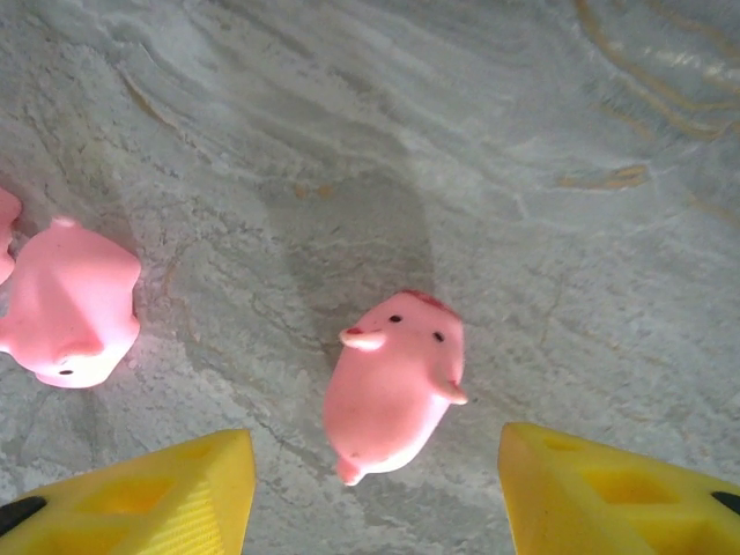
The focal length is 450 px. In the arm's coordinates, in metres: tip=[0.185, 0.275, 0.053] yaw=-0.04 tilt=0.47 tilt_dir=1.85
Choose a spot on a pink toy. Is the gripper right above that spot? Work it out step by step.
Pink toy: at (394, 384)
Going straight down, the gripper lands at: (387, 422)
Gap right in the image: about 0.002 m
Gap up in the image: about 0.009 m
Image right, in the arm's axes = (cos(yaw), sin(yaw)) = (cos(-0.04), sin(-0.04)) = (0.999, -0.040)
Image up, in the arm's axes = (-sin(yaw), cos(yaw)) = (0.040, 0.999)
Move = gap right * image right + gap up * image up = 0.002 * (0.999, -0.040) + 0.009 * (0.040, 0.999) = (0.002, 0.009) m
Goal = tip + move = (0.185, 0.275) + (0.002, 0.009) = (0.187, 0.284) m
Length of the move = sqrt(0.002^2 + 0.009^2) = 0.009 m
Lined up (within 0.02 m)? 0.009 < 0.02, so yes
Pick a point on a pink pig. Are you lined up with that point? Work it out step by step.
Pink pig: at (8, 202)
Going straight down, the gripper lands at: (387, 422)
Gap right in the image: about -0.119 m
Gap up in the image: about 0.061 m
Image right, in the arm's axes = (cos(yaw), sin(yaw)) = (cos(-0.04), sin(-0.04)) = (0.999, -0.040)
Image up, in the arm's axes = (-sin(yaw), cos(yaw)) = (0.040, 0.999)
Move = gap right * image right + gap up * image up = -0.119 * (0.999, -0.040) + 0.061 * (0.040, 0.999) = (-0.116, 0.066) m
Goal = tip + move = (0.185, 0.275) + (-0.116, 0.066) = (0.069, 0.341) m
Length of the move = sqrt((-0.116)^2 + 0.066^2) = 0.133 m
Lined up (within 0.02 m)? 0.133 >= 0.02, so no
